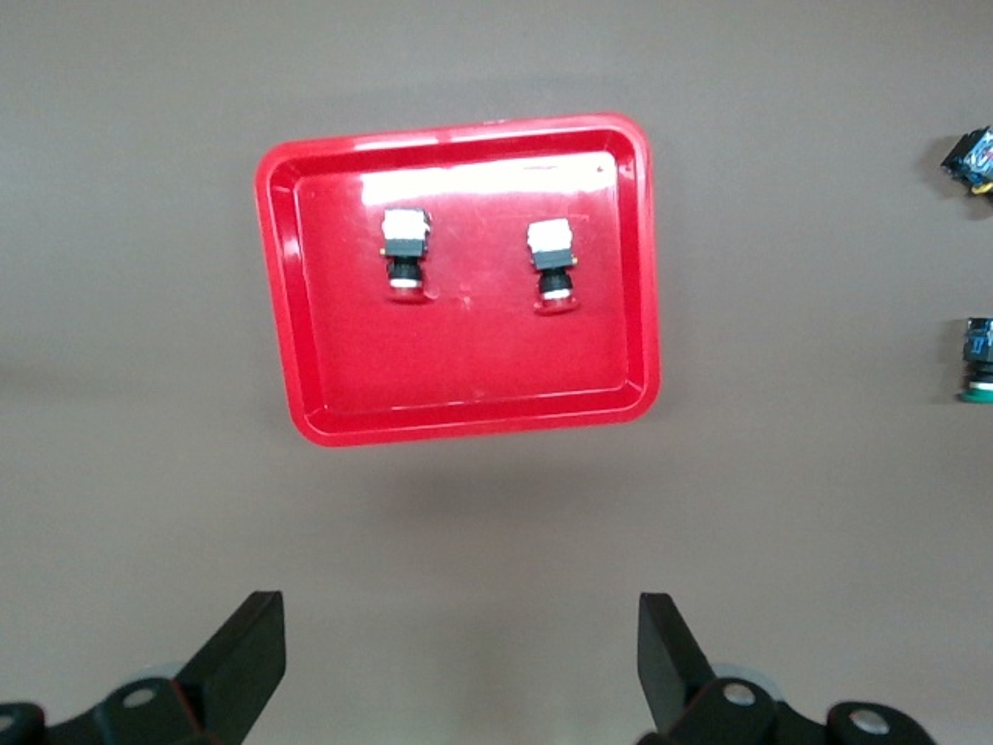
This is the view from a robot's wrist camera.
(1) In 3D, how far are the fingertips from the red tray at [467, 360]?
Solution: Roughly 39.9 centimetres
